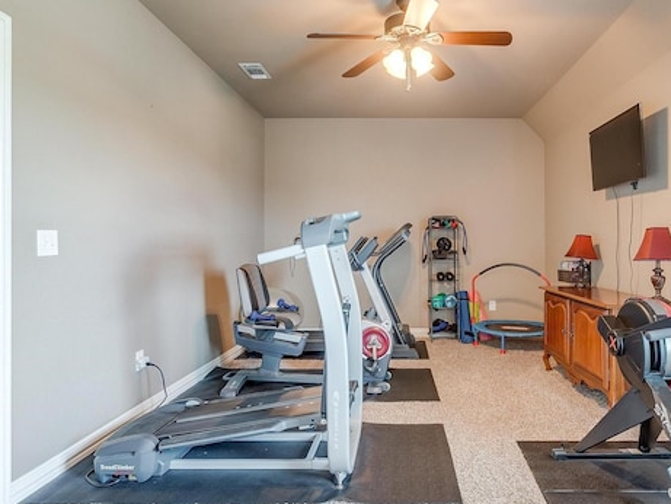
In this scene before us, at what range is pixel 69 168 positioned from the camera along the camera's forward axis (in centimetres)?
247

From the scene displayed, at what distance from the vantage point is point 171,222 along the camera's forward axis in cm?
350

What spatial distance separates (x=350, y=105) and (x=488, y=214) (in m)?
2.25

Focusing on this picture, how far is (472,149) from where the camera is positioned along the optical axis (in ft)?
18.3

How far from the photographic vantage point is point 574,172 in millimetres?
4618

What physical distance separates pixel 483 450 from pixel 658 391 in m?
1.02

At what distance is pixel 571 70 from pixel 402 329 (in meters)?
3.12

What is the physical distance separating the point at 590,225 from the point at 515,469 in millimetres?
3005

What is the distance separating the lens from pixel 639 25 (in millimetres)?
2903

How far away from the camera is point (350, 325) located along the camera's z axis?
8.12 feet

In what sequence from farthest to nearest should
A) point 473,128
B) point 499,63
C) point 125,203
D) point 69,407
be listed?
1. point 473,128
2. point 499,63
3. point 125,203
4. point 69,407

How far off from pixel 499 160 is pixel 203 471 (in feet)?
16.1

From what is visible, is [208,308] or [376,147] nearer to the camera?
[208,308]

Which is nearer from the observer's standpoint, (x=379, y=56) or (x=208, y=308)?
(x=379, y=56)

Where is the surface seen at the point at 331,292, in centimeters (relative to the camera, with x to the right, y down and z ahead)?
(-1, 20, 211)

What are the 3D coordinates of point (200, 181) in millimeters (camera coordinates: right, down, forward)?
(-1196, -629, 4029)

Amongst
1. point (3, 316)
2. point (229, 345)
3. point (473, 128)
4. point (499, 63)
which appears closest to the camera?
point (3, 316)

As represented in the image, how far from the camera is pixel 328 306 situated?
210 centimetres

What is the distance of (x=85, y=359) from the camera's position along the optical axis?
2.57m

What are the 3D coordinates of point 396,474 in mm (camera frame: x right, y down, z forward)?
(324, 1159, 2200)

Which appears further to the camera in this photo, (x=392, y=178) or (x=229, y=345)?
(x=392, y=178)

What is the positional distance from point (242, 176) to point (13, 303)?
3.20 m

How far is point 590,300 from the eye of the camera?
10.3 ft
